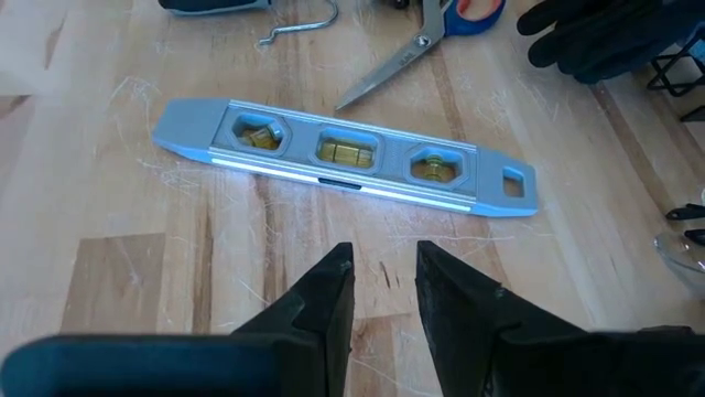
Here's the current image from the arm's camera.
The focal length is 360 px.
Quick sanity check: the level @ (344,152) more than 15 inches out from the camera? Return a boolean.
False
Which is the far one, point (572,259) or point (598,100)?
Point (598,100) sits farther back.
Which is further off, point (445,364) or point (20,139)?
Point (20,139).
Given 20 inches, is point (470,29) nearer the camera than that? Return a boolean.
True
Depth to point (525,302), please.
The depth is 2.6 inches.
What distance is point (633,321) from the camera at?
7.4 inches, roughly.
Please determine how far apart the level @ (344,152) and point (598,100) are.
Around 7.7 inches, point to point.
